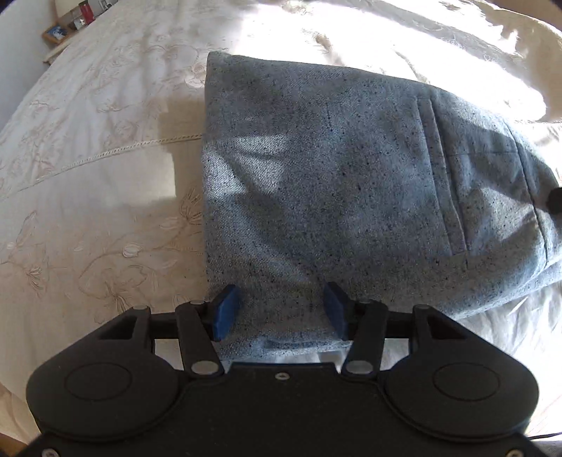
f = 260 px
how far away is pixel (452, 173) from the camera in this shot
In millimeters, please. 148
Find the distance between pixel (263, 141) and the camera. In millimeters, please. 151
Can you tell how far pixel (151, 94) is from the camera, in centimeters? 23.4
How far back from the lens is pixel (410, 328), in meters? 0.082
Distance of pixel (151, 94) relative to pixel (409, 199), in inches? 10.7
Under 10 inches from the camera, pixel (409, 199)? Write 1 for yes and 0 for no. 1
